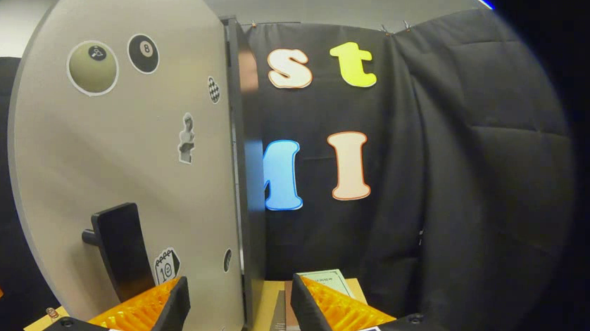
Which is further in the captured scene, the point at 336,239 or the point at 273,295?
the point at 336,239

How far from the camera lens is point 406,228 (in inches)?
33.09

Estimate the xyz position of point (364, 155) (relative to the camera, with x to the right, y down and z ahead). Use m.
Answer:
(0.293, -0.051, 0.910)

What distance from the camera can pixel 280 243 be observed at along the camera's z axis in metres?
0.882

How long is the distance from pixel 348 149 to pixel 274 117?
0.333 m

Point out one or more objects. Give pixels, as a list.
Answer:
- dark handle (122,249)
- book (289,313)

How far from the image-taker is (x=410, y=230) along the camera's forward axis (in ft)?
2.720

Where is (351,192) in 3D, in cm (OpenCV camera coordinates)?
(23.9, 11.8, 90.7)

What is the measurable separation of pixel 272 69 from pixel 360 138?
0.483 m

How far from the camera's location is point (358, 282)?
0.911 meters

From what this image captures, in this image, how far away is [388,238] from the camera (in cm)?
87.1

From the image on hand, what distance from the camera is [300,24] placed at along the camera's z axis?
0.913m

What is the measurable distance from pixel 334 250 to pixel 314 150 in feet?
1.598

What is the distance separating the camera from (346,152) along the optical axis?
90.7cm

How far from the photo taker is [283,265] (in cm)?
88.8

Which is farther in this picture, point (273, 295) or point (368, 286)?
point (368, 286)

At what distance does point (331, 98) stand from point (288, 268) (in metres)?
0.840
